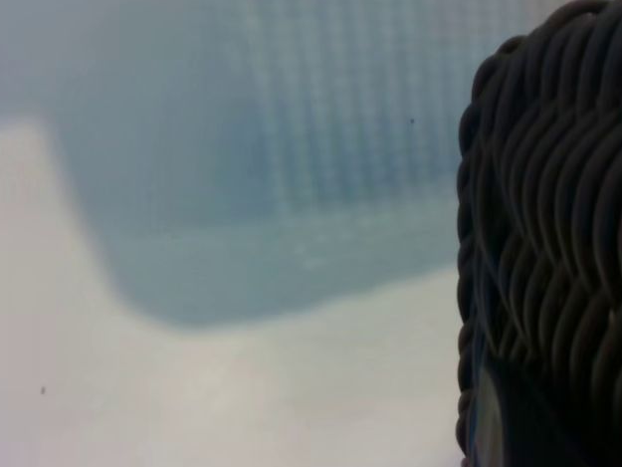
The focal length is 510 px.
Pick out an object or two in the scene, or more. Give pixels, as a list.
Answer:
- basket [549, 246]

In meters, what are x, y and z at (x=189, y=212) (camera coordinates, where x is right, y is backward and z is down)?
(-0.051, -0.215, -0.009)

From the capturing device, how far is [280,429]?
263 mm

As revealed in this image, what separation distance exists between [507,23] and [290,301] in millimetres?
178

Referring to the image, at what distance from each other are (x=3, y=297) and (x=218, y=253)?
0.266 feet

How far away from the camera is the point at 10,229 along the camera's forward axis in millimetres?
189

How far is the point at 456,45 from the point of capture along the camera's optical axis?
25.0 cm

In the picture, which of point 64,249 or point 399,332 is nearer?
point 64,249

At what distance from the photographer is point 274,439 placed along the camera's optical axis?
0.861ft

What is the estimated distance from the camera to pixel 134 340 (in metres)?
0.218

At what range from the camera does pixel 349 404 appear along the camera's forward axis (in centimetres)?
27.8

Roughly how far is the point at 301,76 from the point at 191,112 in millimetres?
50

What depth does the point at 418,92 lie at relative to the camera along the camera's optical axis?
248 mm

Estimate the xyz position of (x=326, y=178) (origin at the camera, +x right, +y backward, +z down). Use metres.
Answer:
(0.007, -0.238, -0.025)

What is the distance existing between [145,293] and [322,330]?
0.089 meters

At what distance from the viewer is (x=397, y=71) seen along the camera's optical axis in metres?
0.240

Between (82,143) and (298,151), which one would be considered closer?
(82,143)

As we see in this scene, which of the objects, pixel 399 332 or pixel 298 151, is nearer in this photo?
pixel 298 151
